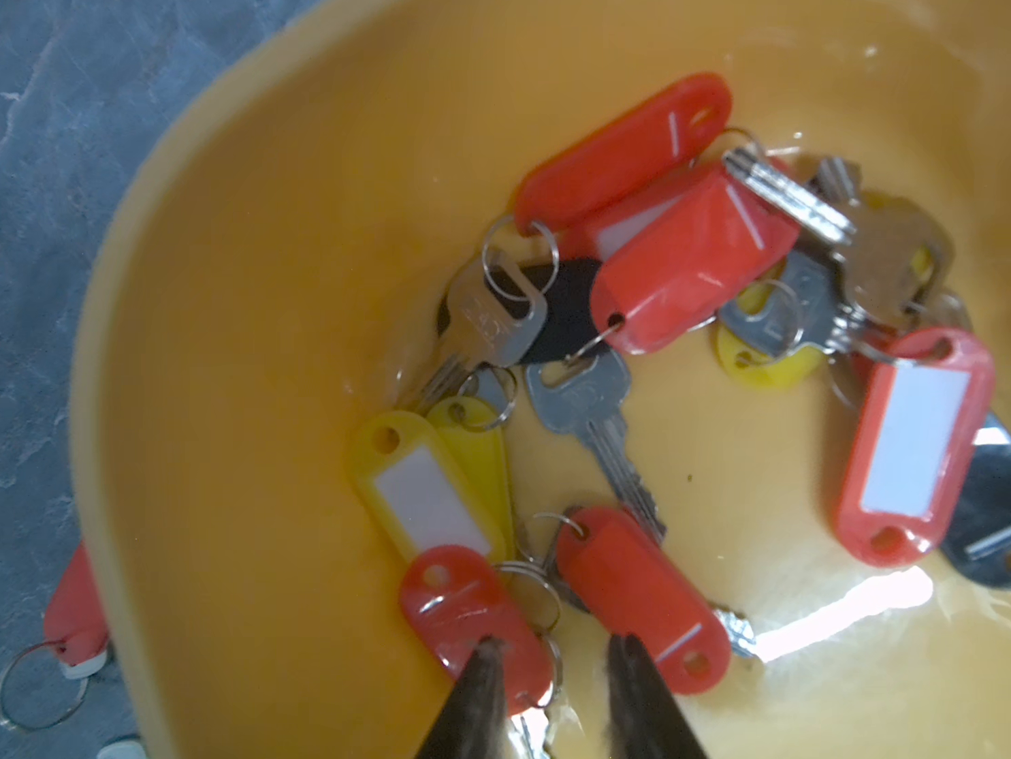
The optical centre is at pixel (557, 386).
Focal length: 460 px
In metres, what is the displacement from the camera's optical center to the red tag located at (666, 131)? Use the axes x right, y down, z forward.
(0.022, -0.050, 0.093)
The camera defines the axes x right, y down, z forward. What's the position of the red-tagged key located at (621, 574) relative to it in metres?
(0.015, 0.039, 0.108)
